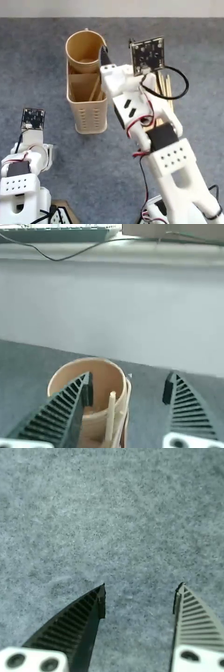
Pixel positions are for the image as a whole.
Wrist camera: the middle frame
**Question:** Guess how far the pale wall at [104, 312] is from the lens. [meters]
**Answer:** Close to 0.490 m.

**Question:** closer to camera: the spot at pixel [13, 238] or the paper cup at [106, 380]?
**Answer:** The paper cup at [106, 380] sits closer.

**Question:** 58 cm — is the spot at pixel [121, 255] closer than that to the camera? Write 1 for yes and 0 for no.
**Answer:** 1

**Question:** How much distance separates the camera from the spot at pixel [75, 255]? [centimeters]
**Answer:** About 42.1 cm from the camera.

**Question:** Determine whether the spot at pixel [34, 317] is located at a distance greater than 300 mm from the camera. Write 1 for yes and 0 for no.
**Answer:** 1

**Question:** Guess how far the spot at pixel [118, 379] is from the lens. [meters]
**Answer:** That's 0.223 m.

